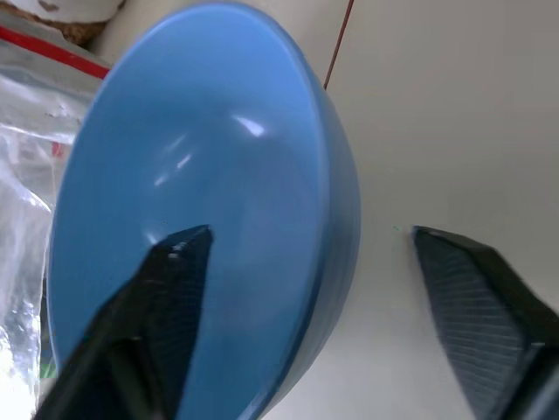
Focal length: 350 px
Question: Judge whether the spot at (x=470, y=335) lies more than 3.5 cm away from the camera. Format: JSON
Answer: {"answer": true}

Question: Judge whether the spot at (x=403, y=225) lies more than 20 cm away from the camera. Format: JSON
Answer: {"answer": false}

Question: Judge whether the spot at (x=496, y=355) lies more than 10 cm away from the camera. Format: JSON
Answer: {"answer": false}

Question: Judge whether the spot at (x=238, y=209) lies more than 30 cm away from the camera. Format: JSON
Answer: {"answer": false}

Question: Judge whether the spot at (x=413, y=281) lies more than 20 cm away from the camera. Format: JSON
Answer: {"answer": false}

